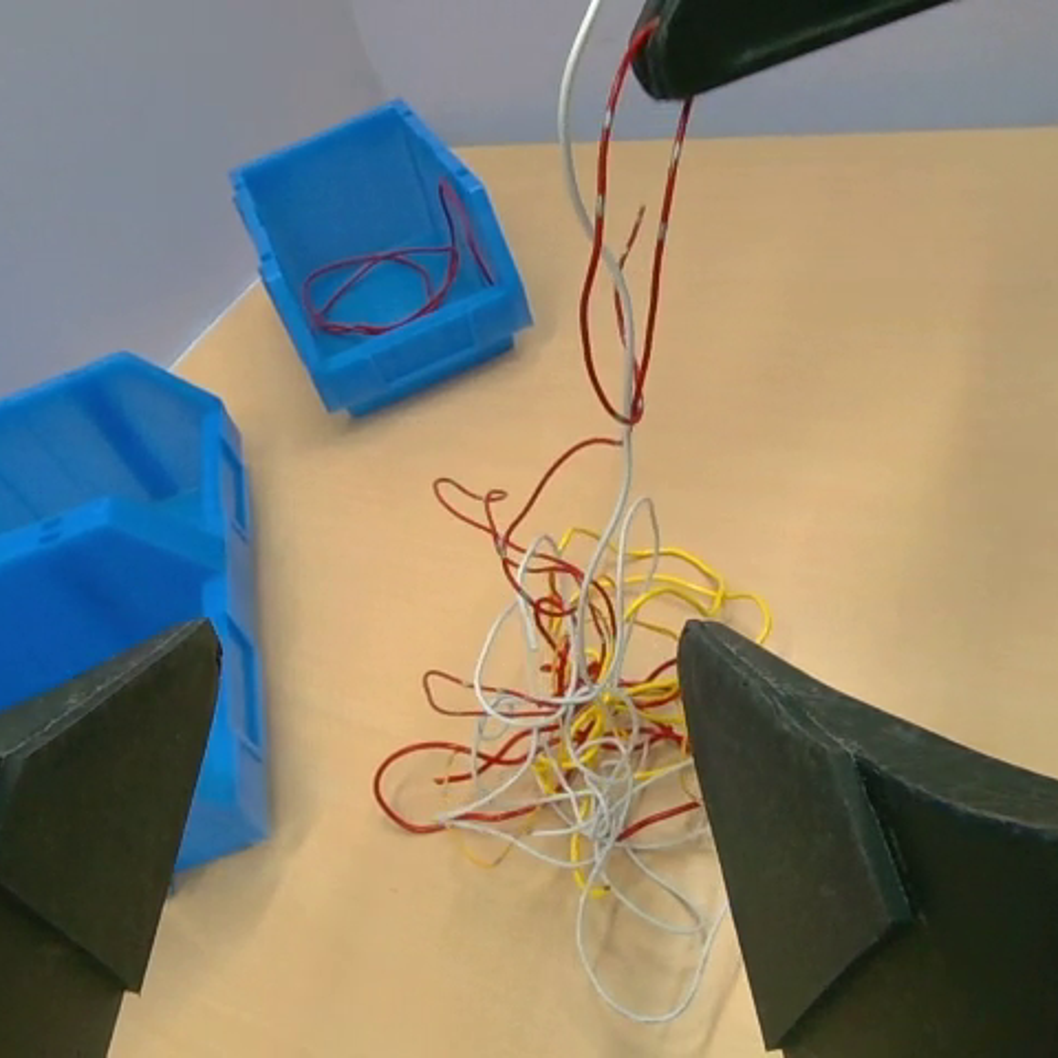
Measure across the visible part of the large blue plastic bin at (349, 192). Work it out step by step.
Actual size ≈ 15.1 cm
Opposite edges: (273, 304), (491, 209)
Size in the image = sqrt((491 - 273)^2 + (304 - 209)^2) = 238 px
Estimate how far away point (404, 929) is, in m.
0.362
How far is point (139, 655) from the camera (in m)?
0.124
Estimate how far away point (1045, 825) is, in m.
0.060
